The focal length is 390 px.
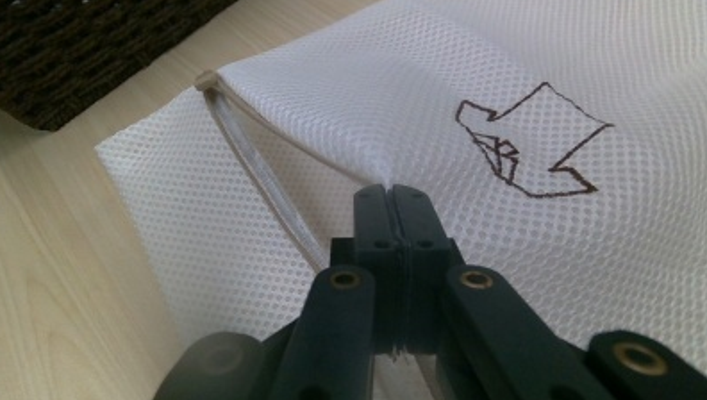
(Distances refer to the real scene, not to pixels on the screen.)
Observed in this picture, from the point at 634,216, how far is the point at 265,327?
0.530ft

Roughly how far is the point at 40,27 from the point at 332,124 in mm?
197

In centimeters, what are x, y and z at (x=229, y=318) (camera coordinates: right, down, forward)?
(-5.4, 5.2, 17.0)

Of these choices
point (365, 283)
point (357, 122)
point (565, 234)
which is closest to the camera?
point (365, 283)

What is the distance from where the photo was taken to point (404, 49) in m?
0.23

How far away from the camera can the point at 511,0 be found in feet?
0.79

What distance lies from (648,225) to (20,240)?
1.085 feet

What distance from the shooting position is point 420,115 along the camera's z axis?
193mm

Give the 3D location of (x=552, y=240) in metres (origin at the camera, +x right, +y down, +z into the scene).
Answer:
(0.082, 0.017, 0.159)

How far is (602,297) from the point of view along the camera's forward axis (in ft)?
0.50

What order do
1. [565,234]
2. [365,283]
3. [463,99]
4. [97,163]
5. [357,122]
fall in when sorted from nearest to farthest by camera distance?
[365,283]
[565,234]
[357,122]
[463,99]
[97,163]

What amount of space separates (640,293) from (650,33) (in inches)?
6.11

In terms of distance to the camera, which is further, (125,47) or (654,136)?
(125,47)

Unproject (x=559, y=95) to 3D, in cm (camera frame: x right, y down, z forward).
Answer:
(10.8, -5.5, 20.2)

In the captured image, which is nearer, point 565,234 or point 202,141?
point 565,234

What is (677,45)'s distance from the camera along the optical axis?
20.9 cm

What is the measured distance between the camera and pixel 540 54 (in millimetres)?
220

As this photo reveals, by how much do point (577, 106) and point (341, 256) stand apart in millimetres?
173

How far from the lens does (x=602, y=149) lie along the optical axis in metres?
0.18

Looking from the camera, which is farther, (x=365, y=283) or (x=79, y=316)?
(x=79, y=316)

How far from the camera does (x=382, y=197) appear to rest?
4.46 inches

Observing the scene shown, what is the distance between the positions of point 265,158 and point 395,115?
0.07 metres

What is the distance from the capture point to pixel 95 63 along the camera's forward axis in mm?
257
